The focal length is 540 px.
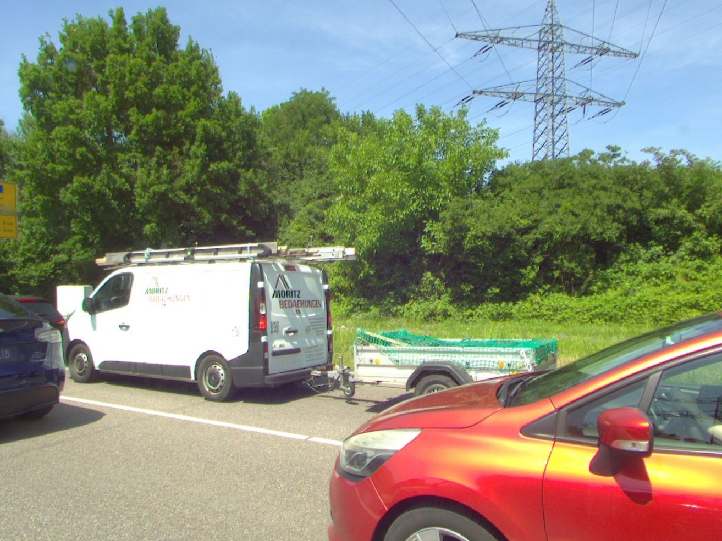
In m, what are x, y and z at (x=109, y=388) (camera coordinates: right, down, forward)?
(-4.02, 1.80, 8.40)

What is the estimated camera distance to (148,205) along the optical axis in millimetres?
21856

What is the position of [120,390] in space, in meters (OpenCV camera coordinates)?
(-3.75, 1.80, 8.21)

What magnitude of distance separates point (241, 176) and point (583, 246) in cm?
1562

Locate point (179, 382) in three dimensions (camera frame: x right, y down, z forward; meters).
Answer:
(-3.04, 1.81, 8.87)

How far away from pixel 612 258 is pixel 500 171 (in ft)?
16.2

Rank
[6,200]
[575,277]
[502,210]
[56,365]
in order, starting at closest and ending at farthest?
[56,365] < [502,210] < [575,277] < [6,200]

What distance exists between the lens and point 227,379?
7.31m

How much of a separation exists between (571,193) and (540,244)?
2084 millimetres

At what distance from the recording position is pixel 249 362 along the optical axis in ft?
23.3

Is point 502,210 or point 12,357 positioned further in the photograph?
point 502,210

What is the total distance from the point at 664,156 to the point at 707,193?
1.83 metres

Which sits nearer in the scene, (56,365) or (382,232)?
(56,365)

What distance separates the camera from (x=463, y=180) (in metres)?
18.5

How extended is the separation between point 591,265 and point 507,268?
2.59 meters

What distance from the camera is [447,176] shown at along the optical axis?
1982cm

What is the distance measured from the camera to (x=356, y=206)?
66.9 feet

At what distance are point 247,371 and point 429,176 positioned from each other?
14378 mm

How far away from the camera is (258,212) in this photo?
25.6m

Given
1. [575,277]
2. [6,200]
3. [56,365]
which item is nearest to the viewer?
[56,365]

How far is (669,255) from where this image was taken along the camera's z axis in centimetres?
1836

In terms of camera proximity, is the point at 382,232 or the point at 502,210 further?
the point at 382,232

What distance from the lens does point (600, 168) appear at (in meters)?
18.5
